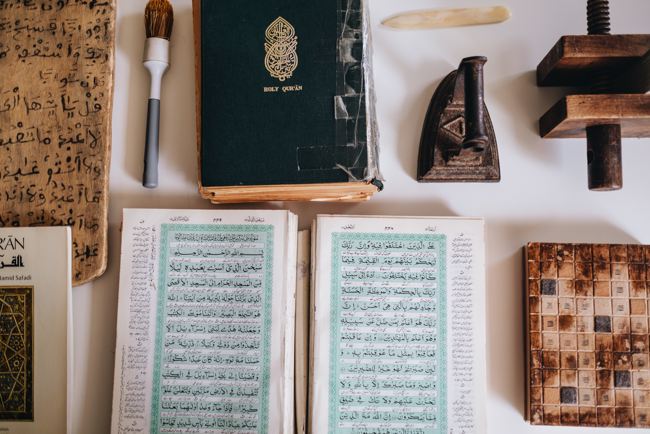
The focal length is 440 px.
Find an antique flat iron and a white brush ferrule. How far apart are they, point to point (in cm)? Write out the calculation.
Antique flat iron: pixel (459, 130), depth ≈ 52.1 cm
White brush ferrule: pixel (156, 62), depth ≈ 54.8 cm
Gap across the image ≈ 37.9 cm
Depth gap = 54.8 − 52.1 = 2.7 cm
Distance = √(gap across the image² + depth gap²) = √(37.9² + 2.7²) = 38.0 cm
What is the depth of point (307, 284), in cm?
53.5
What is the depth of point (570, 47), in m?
0.485
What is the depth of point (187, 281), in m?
0.525
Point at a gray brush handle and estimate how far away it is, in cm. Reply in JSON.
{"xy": [151, 145], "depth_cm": 54.1}
